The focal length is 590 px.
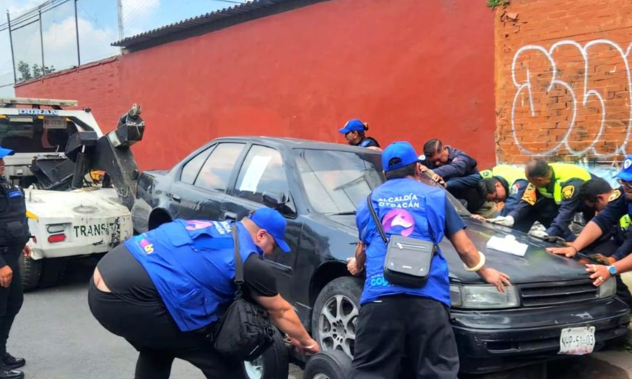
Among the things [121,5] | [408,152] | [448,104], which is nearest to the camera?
[408,152]

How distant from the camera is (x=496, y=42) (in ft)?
24.3

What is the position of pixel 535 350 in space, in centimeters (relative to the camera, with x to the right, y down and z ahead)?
(119, 88, 322)

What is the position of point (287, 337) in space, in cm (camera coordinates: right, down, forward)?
(-15, 78, 311)

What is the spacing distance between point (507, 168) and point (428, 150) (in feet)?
3.71

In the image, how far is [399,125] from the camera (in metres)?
8.61

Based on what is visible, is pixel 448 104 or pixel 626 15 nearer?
pixel 626 15

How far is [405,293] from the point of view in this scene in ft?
9.33

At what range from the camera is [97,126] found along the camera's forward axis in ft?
28.6

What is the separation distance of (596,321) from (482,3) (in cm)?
509

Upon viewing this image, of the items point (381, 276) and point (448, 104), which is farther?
point (448, 104)

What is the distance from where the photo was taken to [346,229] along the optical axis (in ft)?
12.5

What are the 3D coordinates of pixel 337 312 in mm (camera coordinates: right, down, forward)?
(133, 761, 3635)

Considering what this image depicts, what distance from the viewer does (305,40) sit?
9.88 metres

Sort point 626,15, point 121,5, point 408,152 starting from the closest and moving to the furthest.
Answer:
point 408,152 < point 626,15 < point 121,5

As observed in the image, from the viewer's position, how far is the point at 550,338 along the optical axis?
3.27 metres

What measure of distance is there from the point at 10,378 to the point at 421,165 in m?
3.68

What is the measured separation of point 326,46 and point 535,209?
16.8 feet

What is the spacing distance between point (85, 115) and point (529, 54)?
244 inches

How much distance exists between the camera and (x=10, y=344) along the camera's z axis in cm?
496

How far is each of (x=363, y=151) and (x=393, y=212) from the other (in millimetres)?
1963

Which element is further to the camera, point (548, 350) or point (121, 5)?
point (121, 5)

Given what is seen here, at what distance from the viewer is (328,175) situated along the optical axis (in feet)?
14.8
